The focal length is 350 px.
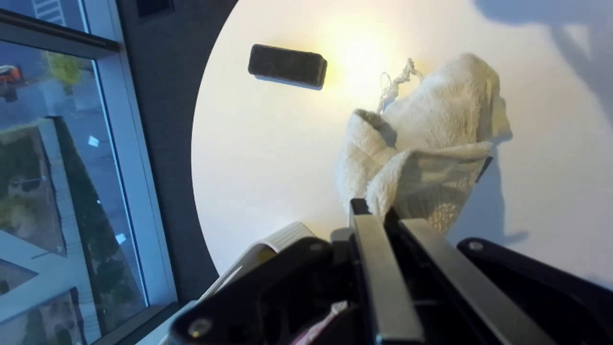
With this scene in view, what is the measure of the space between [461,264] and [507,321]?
0.027 m

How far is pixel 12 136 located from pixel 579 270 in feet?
6.681

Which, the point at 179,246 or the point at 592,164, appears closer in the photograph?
the point at 592,164

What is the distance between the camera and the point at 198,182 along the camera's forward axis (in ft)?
2.228

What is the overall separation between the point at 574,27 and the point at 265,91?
0.463 metres

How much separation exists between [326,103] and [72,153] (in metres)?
1.762

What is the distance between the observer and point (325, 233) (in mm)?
618

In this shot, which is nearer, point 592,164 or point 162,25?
point 592,164

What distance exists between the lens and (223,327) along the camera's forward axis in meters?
0.082

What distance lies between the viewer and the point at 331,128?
1.936 feet

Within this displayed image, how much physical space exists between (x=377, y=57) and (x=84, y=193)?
6.129ft

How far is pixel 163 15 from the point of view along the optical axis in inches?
72.29

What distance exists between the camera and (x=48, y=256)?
5.425ft

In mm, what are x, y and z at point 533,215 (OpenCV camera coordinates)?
(333, 61, 521)

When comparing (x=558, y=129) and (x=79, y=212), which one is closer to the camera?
(x=558, y=129)

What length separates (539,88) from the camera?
502mm

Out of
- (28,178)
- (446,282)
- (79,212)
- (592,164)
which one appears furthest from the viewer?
(79,212)

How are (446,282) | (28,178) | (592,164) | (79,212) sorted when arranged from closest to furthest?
(446,282)
(592,164)
(28,178)
(79,212)

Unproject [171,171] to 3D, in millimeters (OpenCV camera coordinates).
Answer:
(-776, -13, 1986)

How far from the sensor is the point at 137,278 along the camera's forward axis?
6.983 ft

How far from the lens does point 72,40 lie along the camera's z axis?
1.688 metres

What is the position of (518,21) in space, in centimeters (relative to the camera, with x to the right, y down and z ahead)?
(29.8, -21.6, 49.9)

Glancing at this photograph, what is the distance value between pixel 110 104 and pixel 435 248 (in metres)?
2.221
